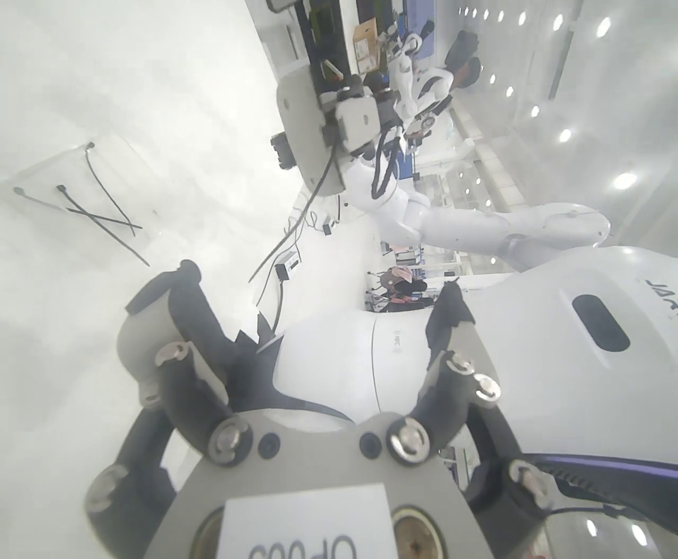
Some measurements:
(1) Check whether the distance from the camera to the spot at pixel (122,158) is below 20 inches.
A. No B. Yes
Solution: B
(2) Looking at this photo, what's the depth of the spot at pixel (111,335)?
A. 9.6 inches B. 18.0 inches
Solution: A
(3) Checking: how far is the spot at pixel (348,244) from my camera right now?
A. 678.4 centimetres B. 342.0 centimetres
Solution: B
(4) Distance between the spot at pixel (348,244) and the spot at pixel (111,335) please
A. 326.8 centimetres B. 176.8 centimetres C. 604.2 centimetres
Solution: A
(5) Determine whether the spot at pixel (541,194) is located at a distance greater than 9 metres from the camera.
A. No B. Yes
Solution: A
